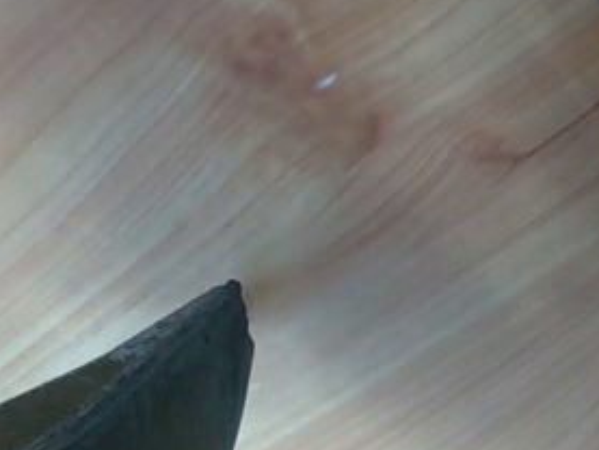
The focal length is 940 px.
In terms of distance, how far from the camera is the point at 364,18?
5.11 inches

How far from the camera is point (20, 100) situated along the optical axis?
0.486 ft

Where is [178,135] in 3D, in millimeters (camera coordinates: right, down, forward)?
(-17, -13, 146)

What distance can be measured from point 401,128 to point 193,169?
33 millimetres

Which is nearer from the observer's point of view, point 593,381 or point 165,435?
point 165,435

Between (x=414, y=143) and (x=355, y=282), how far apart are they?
0.088ft

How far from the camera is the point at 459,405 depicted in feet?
0.529

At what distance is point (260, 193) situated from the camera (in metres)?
0.148

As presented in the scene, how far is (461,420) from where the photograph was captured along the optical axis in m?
0.163

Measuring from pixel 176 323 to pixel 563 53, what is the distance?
0.064 meters

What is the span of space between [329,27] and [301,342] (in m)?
0.056

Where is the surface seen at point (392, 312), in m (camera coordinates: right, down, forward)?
(0.016, 0.014, 0.154)

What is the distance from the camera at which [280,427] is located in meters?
0.171

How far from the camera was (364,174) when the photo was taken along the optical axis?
14.2 centimetres

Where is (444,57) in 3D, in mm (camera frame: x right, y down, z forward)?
(20, -24, 130)

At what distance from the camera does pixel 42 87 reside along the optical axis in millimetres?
146

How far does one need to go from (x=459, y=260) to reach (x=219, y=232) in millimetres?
38

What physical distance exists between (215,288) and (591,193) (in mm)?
59

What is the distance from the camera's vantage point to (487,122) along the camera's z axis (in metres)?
0.133
